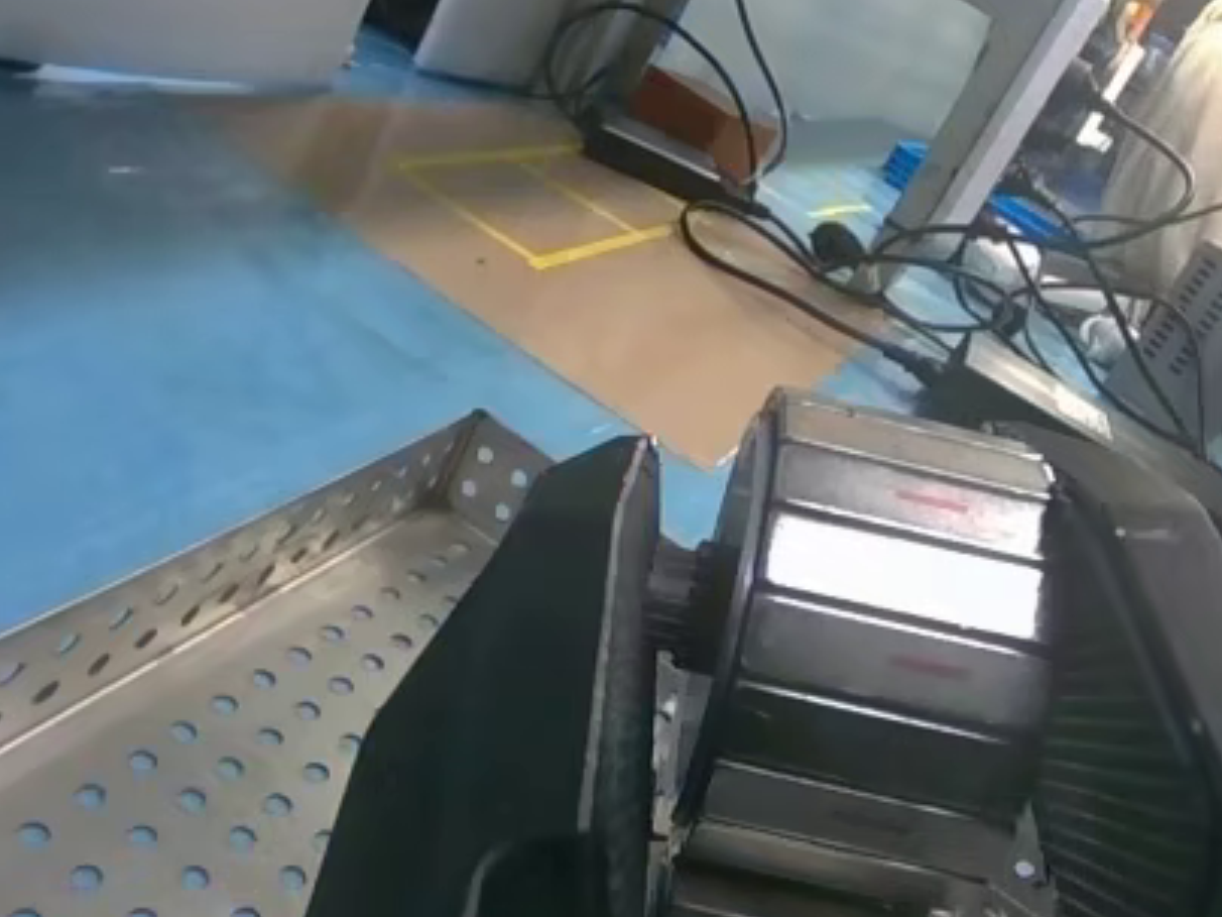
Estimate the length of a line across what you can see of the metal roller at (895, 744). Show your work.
Physical span ~ 2.3 cm
Opposite edges: (699, 736), (1034, 751)
Apparent span = sqrt((1034 - 699)**2 + (751 - 736)**2) = 335 px
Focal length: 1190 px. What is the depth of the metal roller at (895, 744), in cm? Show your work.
Distance from the camera = focal length * physical span / apparent span = 1190 * 2.3 / 335 = 8.2 cm
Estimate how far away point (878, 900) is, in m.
0.090
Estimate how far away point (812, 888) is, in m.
0.090
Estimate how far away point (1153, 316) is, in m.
1.072
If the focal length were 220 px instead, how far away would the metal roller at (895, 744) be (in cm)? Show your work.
Distance from the camera = focal length * physical span / apparent span = 220 * 2.3 / 335 = 1.5 cm
